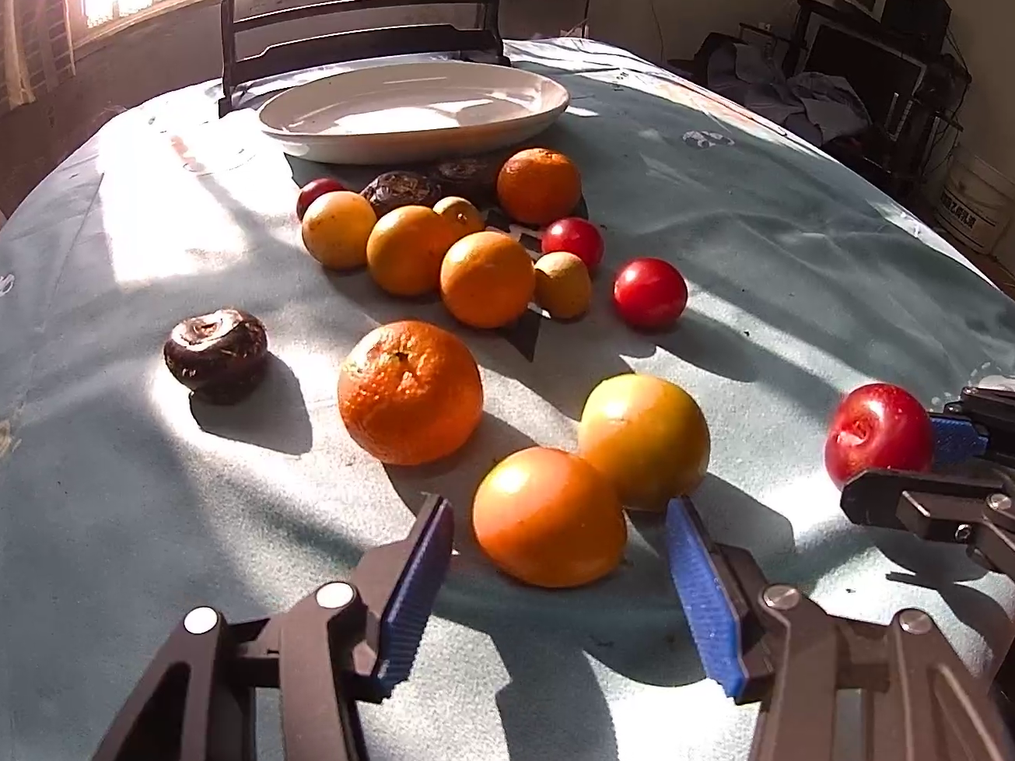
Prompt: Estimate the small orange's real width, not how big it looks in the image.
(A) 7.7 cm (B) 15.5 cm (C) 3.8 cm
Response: C

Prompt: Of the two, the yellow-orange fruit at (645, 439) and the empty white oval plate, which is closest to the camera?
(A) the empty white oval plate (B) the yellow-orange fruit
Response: B

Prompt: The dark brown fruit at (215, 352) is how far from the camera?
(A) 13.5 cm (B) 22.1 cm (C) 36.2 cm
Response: A

